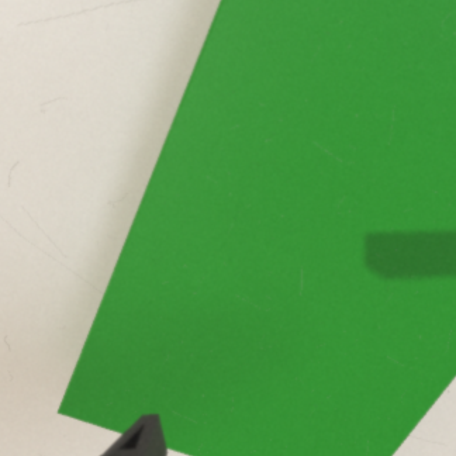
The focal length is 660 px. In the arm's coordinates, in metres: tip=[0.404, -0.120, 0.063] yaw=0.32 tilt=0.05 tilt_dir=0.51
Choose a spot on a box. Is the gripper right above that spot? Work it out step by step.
Box: pixel (372, 203)
Spot straight below the gripper: (314, 239)
Gap right in the picture ~ 0.016 m
Gap up in the picture ~ 0.010 m
Picture right, in the arm's axes = (cos(yaw), sin(yaw)) = (cos(0.32), sin(0.32)) = (0.949, 0.315)
Picture up, in the arm's axes = (-sin(yaw), cos(yaw)) = (-0.315, 0.949)
Move = gap right * picture right + gap up * picture up = 0.016 * (0.949, 0.315) + 0.010 * (-0.315, 0.949) = (0.012, 0.015) m
Goal = tip + move = (0.404, -0.120) + (0.012, 0.015) = (0.416, -0.105) m
Length of the move = sqrt(0.012**2 + 0.015**2) = 0.019 m
Lined up (within 0.02 m)? 0.019 < 0.02, so yes
